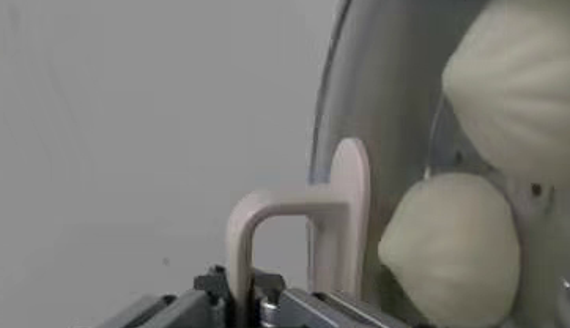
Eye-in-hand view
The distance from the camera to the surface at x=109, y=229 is 46.3 cm.
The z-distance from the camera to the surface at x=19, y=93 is 44.0 cm.
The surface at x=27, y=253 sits 44.7 cm from the camera.
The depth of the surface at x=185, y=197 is 47.7 cm.
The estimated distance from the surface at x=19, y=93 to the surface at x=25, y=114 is 1.9 cm.
